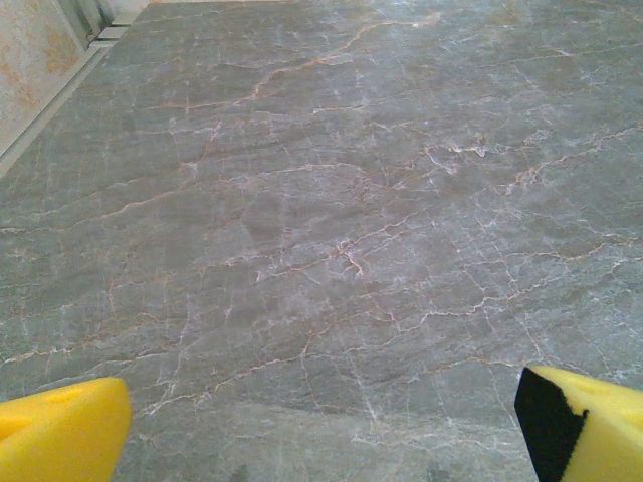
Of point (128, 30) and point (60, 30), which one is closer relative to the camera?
point (128, 30)

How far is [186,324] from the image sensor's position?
0.586 ft

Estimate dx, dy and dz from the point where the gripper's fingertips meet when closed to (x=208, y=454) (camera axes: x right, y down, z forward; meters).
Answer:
(-0.041, 0.044, 0.052)

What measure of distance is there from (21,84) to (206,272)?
0.318m

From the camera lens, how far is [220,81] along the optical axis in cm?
30.1

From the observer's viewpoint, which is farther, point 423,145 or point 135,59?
point 135,59

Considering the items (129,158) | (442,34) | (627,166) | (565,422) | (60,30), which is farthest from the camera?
(60,30)

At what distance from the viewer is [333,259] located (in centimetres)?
19.5

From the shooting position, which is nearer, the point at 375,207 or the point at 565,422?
the point at 565,422

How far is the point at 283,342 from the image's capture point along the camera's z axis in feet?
0.559

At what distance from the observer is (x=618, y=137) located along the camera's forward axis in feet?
0.771

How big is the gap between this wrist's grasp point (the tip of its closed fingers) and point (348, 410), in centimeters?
6.7

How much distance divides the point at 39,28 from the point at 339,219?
37.9 centimetres

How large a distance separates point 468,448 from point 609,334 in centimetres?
7.9

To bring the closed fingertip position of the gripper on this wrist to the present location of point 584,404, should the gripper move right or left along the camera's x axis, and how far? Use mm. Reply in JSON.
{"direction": "right", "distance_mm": 48}

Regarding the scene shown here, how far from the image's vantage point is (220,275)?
194 millimetres

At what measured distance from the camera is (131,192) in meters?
0.234

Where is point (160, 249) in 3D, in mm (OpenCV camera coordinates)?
(-82, 4, 206)

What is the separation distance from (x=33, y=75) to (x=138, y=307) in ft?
1.063

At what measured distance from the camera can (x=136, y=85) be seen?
0.306 metres

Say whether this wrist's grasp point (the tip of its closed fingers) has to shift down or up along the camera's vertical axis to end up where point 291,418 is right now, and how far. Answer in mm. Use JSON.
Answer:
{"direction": "down", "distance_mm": 33}

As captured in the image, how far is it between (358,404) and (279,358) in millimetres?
37

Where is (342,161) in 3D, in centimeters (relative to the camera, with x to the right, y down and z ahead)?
(1.5, -4.9, 23.8)

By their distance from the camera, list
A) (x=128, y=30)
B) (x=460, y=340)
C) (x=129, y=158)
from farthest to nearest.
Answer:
(x=128, y=30) > (x=129, y=158) > (x=460, y=340)

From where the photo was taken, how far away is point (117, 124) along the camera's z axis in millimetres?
278

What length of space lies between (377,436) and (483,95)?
0.230m

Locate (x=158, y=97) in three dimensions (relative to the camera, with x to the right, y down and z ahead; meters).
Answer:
(-0.119, -0.108, 0.294)
